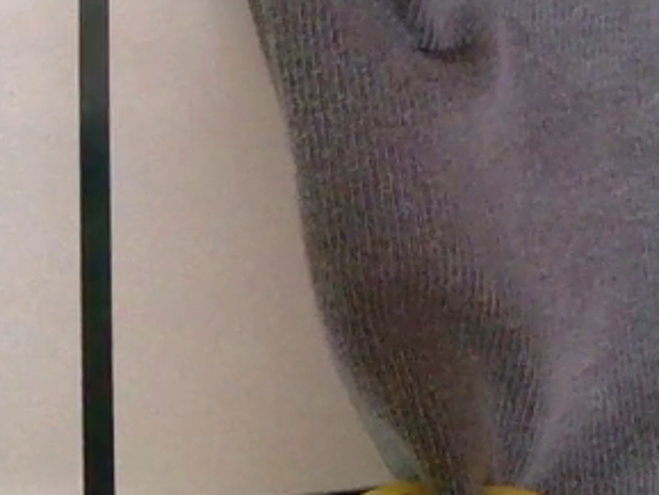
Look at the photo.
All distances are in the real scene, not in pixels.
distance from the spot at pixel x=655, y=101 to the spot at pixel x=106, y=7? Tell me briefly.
Roughly 8.7 cm.
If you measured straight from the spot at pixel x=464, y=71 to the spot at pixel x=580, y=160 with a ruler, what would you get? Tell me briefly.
roughly 2.4 cm
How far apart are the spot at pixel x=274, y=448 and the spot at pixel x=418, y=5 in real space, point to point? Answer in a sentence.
The distance is about 6.7 cm.
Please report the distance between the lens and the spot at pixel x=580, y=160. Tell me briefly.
Estimated at 14.0 cm.
